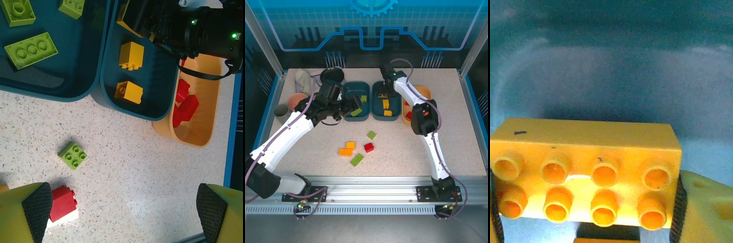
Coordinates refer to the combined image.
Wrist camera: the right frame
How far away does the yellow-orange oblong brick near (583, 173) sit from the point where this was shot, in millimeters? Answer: 86
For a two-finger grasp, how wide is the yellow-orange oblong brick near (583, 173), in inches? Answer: 1.4
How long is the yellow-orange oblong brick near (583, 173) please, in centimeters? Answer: 6.1
